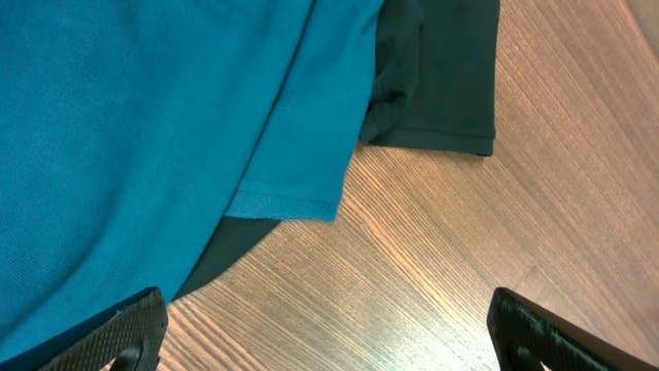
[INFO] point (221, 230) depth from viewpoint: 220 millimetres.
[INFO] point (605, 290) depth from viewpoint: 357 millimetres.
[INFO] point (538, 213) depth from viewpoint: 323 millimetres.
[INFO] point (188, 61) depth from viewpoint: 191 millimetres.
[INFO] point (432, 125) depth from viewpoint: 267 millimetres.
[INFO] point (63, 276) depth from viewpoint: 179 millimetres.
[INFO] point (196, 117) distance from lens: 198 millimetres.
